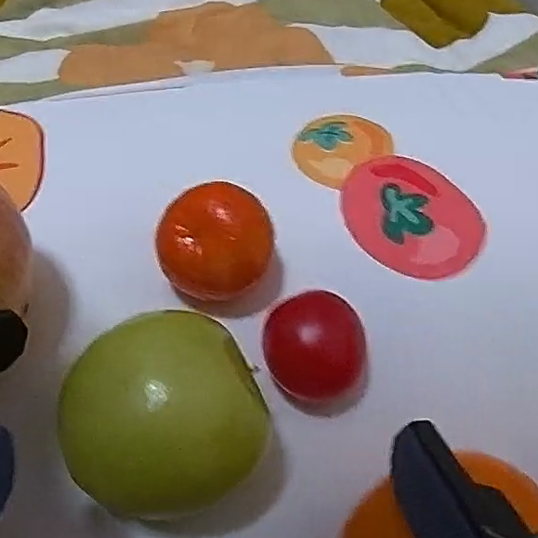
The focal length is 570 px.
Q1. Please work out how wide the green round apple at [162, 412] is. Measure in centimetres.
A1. 5 cm

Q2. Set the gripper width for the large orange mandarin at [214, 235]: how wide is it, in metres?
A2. 0.04 m

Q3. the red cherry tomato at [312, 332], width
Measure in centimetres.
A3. 3 cm

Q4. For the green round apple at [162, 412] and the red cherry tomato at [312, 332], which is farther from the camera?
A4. the red cherry tomato

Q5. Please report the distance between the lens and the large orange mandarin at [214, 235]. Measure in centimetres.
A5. 18 cm

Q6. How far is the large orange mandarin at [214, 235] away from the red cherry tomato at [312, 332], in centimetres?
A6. 4 cm

